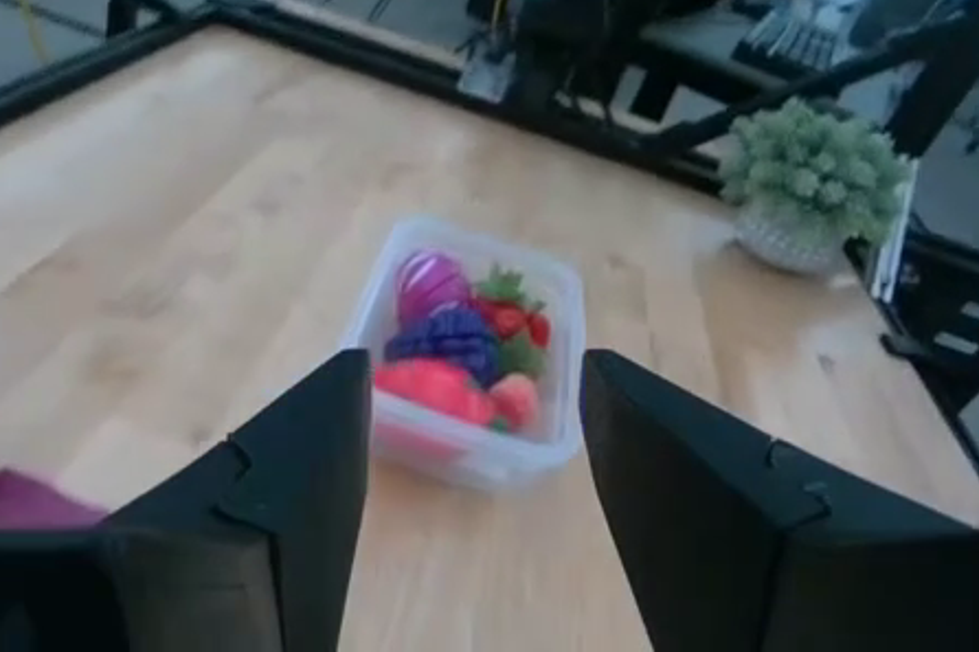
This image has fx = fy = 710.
From the camera, how far is the purple cloth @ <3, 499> (cm)? about 26.9 cm
From the camera, how far is the red fruit @ <538, 326> (cm)? about 41.9 cm
How much do I need to move up or down, in my own frame, to center the gripper on the purple cloth (cm)? down 12.1 cm
Where's the red fruit @ <538, 326> relative to the claw, left or right? right
